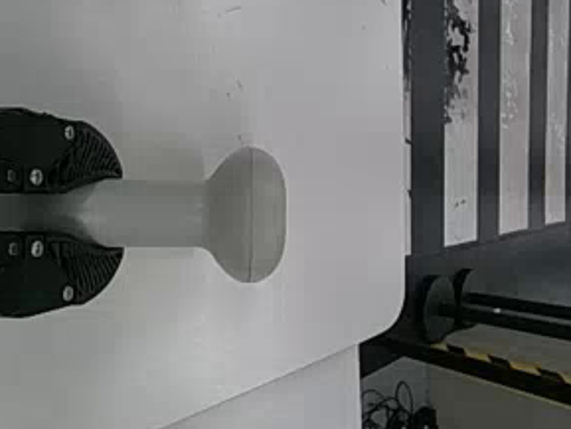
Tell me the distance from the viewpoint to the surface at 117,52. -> 23 cm
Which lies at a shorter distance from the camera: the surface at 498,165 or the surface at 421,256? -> the surface at 421,256
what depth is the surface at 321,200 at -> 36 cm
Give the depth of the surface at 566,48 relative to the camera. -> 365 cm
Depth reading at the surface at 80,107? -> 22 cm
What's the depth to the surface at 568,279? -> 392 cm
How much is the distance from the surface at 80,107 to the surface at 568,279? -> 455 cm
